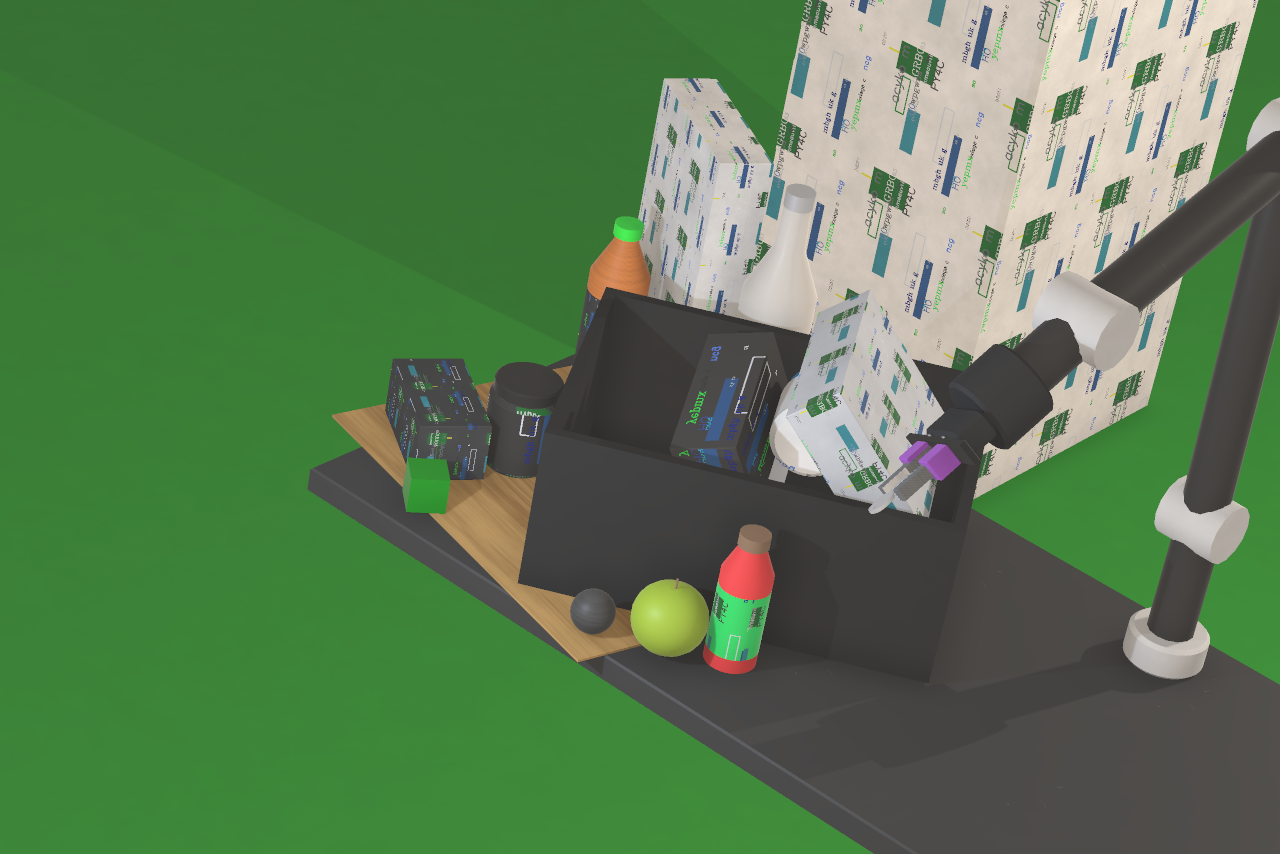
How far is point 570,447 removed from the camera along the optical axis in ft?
11.06

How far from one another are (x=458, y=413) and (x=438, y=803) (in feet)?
3.55

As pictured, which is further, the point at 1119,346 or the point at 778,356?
the point at 778,356

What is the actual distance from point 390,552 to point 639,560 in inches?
64.10

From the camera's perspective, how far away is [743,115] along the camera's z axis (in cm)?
636.2

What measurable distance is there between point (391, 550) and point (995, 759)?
180.7cm

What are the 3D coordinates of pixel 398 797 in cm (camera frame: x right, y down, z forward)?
(-30.1, 46.2, 454.1)

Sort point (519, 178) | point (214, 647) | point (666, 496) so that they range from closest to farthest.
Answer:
point (666, 496) → point (214, 647) → point (519, 178)

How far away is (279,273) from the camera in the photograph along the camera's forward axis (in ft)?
18.43

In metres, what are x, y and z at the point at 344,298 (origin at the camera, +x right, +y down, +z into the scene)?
(-0.454, -0.197, 5.586)

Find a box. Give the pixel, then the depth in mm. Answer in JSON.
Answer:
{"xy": [861, 403], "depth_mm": 3359}

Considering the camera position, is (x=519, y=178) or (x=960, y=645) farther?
(x=519, y=178)

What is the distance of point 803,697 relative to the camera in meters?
3.37

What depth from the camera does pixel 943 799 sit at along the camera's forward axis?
3.27 m

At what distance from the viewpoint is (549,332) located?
5.60 metres

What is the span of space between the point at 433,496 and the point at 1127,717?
2.289ft

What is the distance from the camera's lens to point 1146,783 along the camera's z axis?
10.976ft

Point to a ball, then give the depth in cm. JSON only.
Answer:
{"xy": [593, 611], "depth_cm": 337.4}

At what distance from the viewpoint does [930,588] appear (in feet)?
11.06
